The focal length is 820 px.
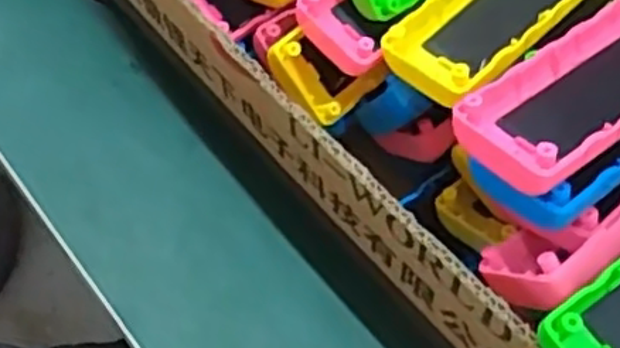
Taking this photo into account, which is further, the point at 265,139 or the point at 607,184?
the point at 265,139

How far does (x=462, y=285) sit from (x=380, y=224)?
4.1cm

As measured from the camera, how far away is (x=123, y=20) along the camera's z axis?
0.452m

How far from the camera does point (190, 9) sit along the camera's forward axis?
0.351m

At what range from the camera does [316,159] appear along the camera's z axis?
32.6 cm

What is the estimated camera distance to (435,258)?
0.289 metres

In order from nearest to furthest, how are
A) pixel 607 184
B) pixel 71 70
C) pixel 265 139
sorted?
1. pixel 607 184
2. pixel 265 139
3. pixel 71 70

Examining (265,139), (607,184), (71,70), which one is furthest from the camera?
(71,70)

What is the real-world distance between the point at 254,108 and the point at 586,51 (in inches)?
5.33

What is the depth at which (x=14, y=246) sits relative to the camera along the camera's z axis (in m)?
1.251

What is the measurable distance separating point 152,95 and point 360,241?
0.150 m

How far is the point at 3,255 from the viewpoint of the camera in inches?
49.31

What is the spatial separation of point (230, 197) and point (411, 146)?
0.301 feet

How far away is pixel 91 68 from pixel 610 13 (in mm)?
270

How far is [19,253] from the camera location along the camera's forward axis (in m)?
1.254

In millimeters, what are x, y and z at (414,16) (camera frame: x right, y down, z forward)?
(41, -62, 321)

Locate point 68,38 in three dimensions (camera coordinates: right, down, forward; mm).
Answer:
(-141, -79, 464)

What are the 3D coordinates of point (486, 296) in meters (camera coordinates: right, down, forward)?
(0.057, 0.040, 0.278)

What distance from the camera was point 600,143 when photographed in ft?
0.885

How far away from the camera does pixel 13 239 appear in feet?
4.097

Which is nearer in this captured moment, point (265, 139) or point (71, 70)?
point (265, 139)

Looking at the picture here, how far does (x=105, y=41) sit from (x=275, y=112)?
0.524 ft
